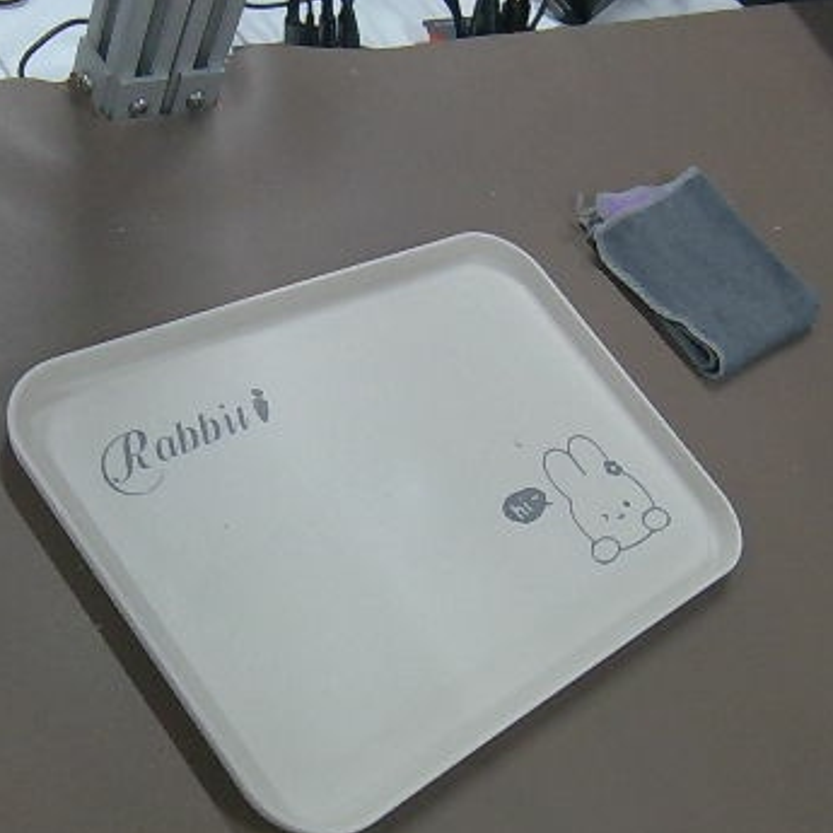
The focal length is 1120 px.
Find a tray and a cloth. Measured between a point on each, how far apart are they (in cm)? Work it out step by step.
Tray: pixel (375, 501), depth ≈ 49.3 cm
Cloth: pixel (725, 298), depth ≈ 65.7 cm
Difference in the image plane ≈ 24.2 cm
Depth difference = 65.7 - 49.3 = 16.4 cm
Total distance = √(difference in the image plane² + depth difference²) = √(24.2² + 16.4²) = 29.2 cm
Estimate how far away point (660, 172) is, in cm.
71.1
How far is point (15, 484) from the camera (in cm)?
42.7
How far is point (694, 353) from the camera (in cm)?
63.0
